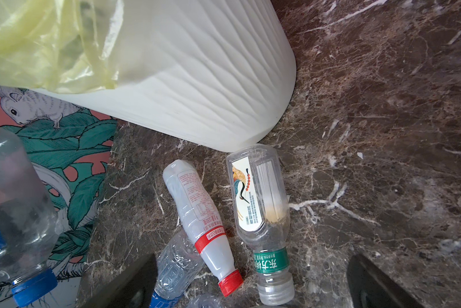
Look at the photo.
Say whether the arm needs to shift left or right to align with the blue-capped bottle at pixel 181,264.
Left.
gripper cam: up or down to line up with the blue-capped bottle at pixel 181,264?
Down.
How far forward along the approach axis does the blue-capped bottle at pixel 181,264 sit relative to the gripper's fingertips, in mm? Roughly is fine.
108mm.
